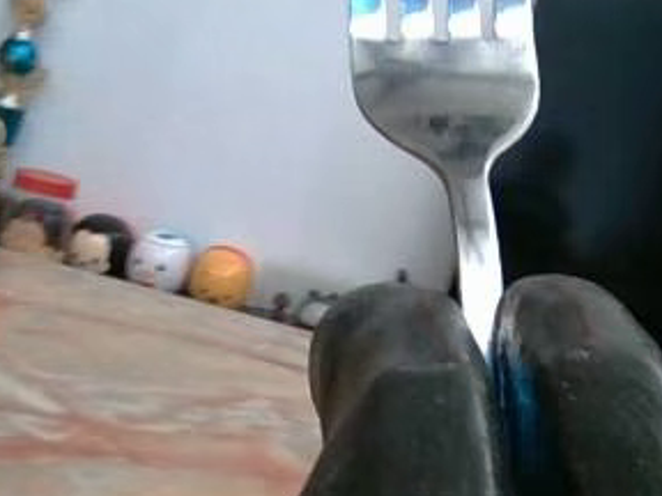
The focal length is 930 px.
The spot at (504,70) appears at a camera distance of 122 mm.
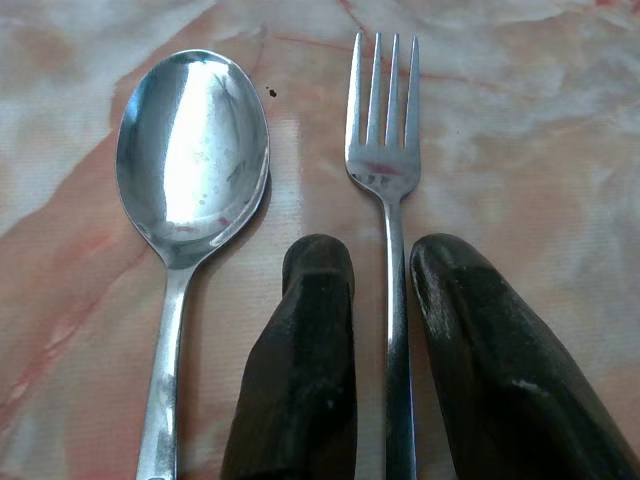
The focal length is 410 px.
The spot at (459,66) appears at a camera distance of 157 mm.
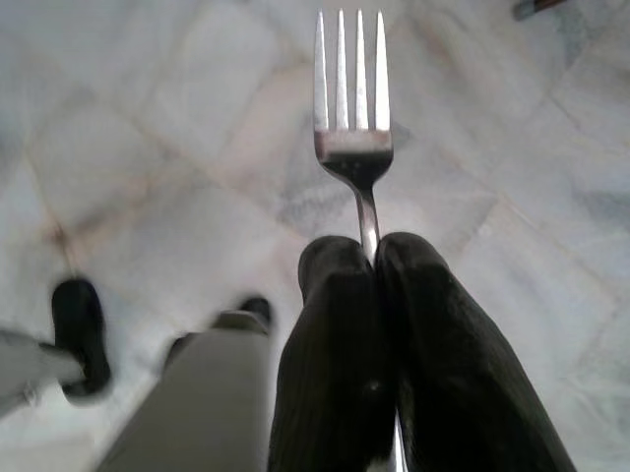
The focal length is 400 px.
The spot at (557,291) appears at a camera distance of 671 mm.
